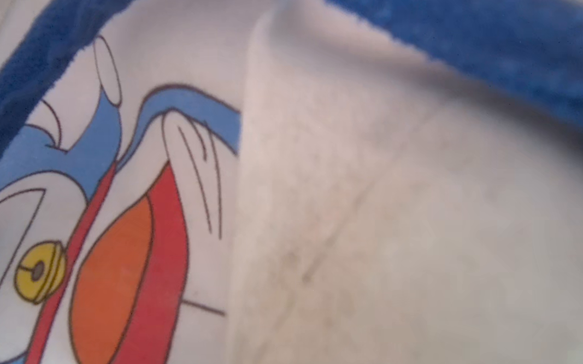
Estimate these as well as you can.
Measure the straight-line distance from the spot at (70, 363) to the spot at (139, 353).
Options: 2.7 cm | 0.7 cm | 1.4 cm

2.7 cm

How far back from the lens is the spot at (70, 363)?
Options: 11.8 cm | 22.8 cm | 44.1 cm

11.8 cm

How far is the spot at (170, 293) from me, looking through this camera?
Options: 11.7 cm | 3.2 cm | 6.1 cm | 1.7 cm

11.7 cm

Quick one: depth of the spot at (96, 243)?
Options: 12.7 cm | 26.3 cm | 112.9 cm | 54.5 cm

12.7 cm

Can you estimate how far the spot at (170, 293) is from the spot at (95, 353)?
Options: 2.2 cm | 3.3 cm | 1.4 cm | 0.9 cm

3.3 cm

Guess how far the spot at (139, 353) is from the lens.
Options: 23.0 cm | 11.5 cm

11.5 cm

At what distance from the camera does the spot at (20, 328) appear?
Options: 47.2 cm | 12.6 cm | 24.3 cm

12.6 cm

